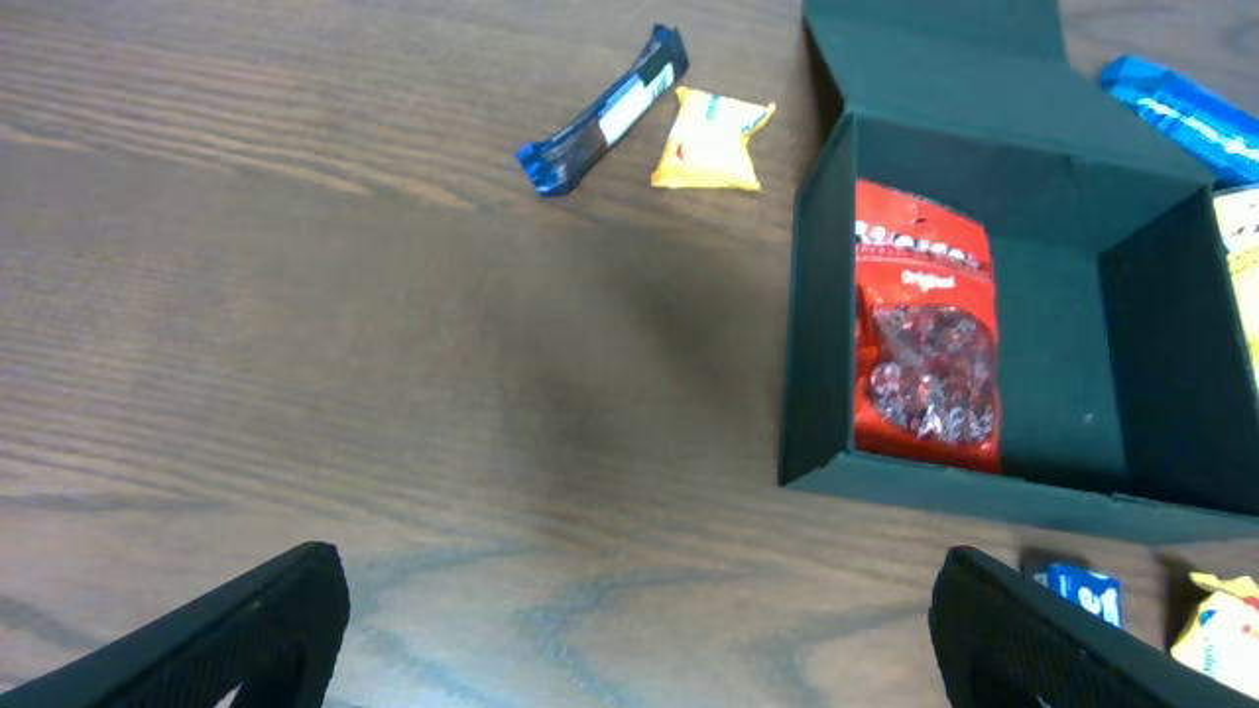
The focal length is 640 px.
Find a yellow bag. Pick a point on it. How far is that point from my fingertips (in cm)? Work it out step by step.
Where the fingertips would meet: pixel (628, 581), depth ≈ 9.5 cm
Yellow bag: pixel (705, 160), depth ≈ 37.0 cm
Ahead = object depth - fingertip depth = 37.0 - 9.5 = 27.5 cm
Right of the fingertips ≈ 4.1 cm
Down from the fingertips ≈ -14.7 cm
Total distance = sqrt(ahead^2 + right^2 + down^2) = sqrt(27.5^2 + 4.1^2 + (-14.7)^2) = 31.5 cm
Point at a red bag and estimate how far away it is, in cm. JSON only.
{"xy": [929, 410], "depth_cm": 30.9}
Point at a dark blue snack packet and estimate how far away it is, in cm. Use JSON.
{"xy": [557, 158], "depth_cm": 35.8}
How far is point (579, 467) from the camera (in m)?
0.322
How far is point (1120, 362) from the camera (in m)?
0.368
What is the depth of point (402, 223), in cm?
36.2
